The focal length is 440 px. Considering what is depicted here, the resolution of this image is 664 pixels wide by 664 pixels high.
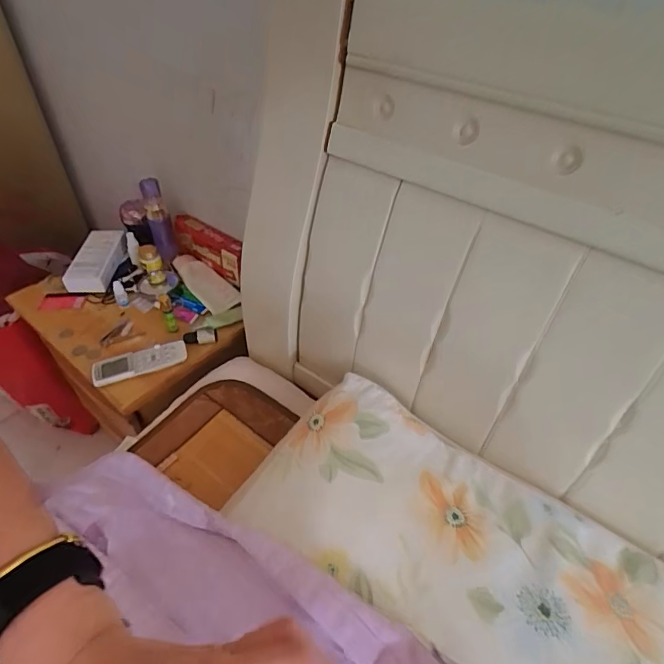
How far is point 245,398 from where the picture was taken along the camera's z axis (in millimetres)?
696

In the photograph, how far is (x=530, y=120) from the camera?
42.1 cm

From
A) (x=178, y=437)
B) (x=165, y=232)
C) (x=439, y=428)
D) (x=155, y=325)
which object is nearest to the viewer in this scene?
(x=439, y=428)

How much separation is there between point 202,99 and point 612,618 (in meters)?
0.89

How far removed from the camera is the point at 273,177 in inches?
34.50

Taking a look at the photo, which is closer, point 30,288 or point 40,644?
point 40,644

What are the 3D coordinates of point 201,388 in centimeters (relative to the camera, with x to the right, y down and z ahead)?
(-21.0, 9.2, 71.2)

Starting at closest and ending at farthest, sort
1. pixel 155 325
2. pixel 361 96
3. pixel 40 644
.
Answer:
pixel 40 644 < pixel 361 96 < pixel 155 325

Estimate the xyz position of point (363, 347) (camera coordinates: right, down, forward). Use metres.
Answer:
(0.044, 0.021, 0.613)

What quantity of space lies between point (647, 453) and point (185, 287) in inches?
32.29

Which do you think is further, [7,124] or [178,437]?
[7,124]

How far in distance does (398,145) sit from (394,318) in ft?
0.67

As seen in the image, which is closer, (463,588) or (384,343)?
(463,588)

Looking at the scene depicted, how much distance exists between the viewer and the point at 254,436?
658 millimetres

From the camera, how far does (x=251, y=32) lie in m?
0.53

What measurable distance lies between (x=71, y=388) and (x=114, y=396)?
47.3cm

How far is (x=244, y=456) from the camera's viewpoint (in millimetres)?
639

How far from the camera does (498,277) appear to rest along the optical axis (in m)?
0.48

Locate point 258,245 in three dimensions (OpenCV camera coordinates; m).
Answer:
(-0.161, -0.190, 0.979)

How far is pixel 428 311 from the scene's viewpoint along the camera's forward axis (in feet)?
1.78

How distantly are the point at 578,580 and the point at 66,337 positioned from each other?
869 mm

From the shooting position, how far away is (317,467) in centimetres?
51.6

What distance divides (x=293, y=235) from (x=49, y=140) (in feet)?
2.23
